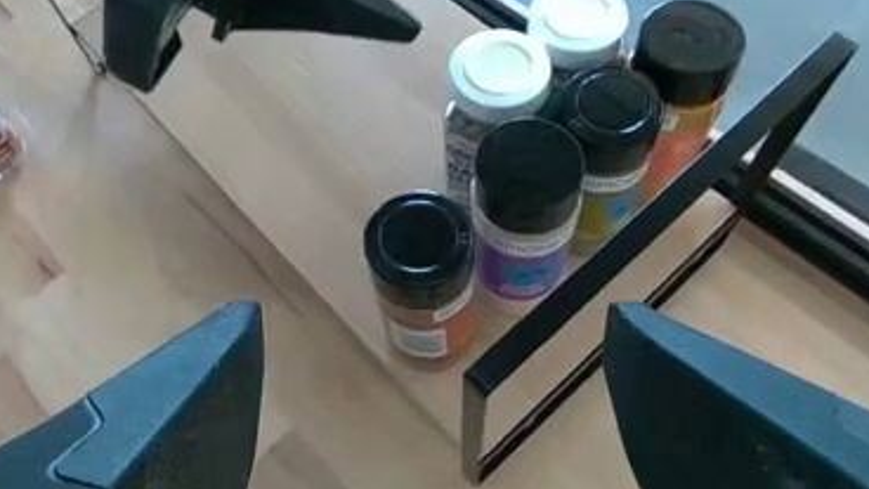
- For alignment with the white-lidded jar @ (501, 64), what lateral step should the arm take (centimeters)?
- right 4.9 centimetres
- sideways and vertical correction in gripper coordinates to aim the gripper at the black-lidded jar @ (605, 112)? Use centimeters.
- right 9.0 centimetres, then down 2.3 centimetres
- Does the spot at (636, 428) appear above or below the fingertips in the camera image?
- below
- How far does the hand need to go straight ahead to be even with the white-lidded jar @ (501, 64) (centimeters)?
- about 24.6 centimetres
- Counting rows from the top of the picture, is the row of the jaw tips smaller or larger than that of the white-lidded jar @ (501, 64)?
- larger
